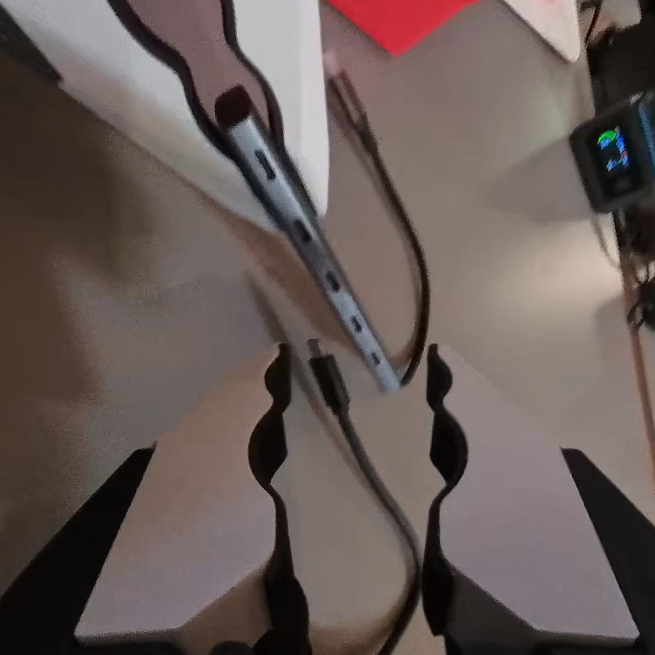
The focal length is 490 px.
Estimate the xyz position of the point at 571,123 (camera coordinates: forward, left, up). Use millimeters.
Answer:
(427, -210, 167)

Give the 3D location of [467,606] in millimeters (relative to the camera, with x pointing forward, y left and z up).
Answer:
(63, -20, -40)

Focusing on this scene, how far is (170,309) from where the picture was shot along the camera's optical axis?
0.18m

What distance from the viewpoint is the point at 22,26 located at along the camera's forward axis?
11.5 centimetres

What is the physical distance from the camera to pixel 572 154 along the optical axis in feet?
1.37

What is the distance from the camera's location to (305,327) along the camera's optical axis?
0.21m

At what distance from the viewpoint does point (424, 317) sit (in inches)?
10.16

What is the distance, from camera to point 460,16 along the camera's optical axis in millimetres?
349

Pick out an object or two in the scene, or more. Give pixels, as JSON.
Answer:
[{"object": "usb-c cable", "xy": [376, 490]}]

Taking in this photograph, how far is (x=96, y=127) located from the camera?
0.18m

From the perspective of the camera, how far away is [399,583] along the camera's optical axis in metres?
0.21
